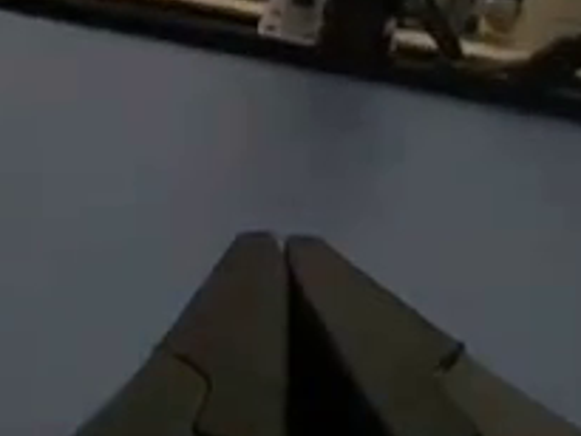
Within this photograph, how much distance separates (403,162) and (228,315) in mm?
531

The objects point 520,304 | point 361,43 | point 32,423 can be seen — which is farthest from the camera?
point 361,43

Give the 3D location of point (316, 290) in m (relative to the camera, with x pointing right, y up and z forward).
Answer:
(0.002, -0.007, 0.091)

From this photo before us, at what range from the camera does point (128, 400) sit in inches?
2.70

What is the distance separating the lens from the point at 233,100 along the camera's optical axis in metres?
0.654

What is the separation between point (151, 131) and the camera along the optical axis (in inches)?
22.65

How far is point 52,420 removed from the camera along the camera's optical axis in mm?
331

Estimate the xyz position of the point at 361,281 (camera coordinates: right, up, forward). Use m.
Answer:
(0.007, -0.006, 0.095)

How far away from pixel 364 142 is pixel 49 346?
31.4cm

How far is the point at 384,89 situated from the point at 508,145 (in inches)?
4.51

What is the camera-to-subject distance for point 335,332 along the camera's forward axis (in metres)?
0.082

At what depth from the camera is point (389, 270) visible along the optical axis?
476 mm

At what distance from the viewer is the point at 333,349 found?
0.081 m

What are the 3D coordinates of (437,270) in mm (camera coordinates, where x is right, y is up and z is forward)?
(75, -26, 486)

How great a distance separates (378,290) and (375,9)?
0.663 m

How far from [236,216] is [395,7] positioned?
311 millimetres

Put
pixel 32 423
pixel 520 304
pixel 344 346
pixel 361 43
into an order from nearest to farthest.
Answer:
pixel 344 346 < pixel 32 423 < pixel 520 304 < pixel 361 43

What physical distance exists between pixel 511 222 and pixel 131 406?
51.0 centimetres

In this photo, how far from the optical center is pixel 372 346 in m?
0.079

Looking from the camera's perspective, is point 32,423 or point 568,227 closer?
point 32,423

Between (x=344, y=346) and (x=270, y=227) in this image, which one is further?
(x=270, y=227)

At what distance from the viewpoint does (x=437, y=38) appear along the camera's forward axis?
2.515ft
